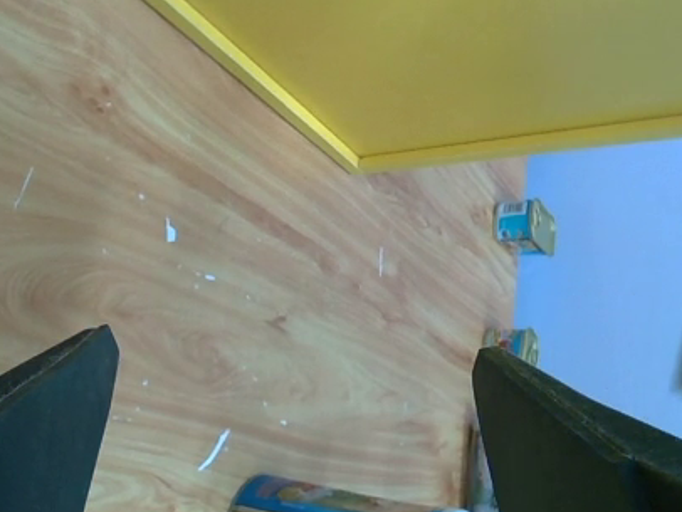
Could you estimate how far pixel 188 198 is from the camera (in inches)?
15.22

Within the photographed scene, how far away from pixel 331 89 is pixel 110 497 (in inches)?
11.21

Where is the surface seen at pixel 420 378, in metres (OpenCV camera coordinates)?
(0.077, 0.120, 0.648)

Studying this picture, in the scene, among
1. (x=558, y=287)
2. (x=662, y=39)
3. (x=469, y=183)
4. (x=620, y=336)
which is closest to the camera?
(x=662, y=39)

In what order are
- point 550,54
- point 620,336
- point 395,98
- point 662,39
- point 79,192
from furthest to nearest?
point 620,336, point 395,98, point 550,54, point 662,39, point 79,192

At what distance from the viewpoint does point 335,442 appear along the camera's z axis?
1.682 ft

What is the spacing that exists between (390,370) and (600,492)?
1.680ft

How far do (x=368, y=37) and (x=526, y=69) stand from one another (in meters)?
0.093

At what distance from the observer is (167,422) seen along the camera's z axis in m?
0.364

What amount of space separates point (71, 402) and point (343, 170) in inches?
17.03

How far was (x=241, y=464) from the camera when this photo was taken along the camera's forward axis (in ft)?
1.369

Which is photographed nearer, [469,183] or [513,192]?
[469,183]

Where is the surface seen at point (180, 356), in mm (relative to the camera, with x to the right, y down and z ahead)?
(-93, 59, 375)

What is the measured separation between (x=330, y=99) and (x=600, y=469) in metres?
0.391

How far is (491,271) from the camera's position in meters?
0.831

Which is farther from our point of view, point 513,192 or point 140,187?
point 513,192

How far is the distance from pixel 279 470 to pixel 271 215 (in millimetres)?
177

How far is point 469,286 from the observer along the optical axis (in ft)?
2.517

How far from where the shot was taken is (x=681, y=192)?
918mm

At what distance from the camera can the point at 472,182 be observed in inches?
30.99

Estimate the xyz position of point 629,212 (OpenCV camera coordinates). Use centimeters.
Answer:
(40.0, -6.0, 94.2)

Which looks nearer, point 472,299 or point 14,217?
point 14,217

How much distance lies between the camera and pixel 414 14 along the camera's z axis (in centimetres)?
35.6
